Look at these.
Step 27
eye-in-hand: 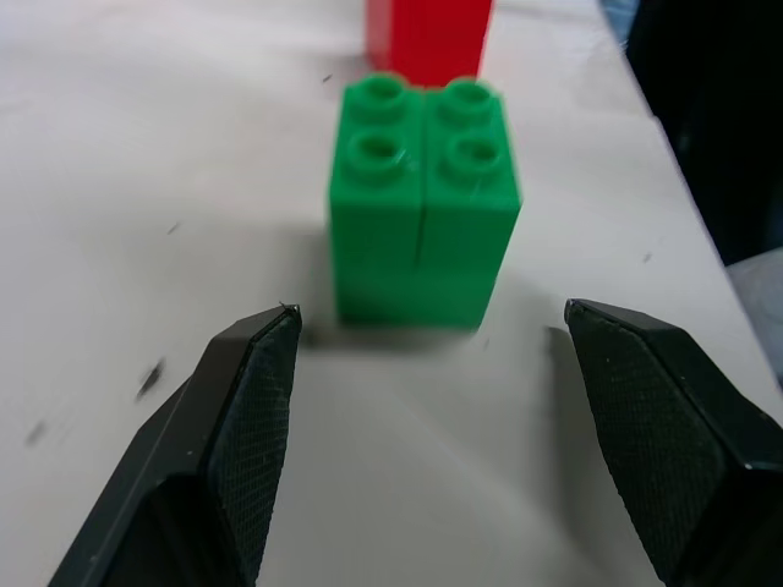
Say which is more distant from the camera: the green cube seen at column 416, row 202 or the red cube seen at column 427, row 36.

The red cube

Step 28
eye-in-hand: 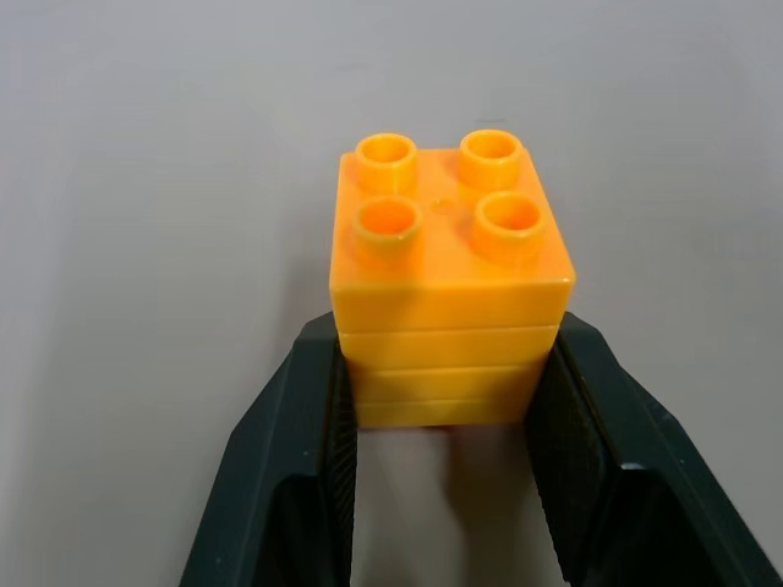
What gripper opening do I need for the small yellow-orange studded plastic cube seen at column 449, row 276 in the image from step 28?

Approx. 0.033 meters

